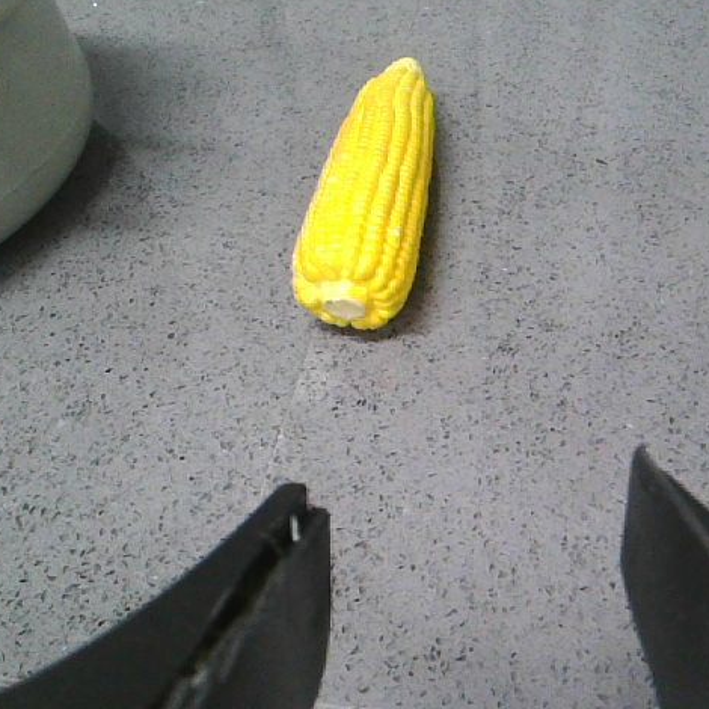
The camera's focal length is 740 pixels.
[INFO] tool tip to the corn: 19.8 centimetres
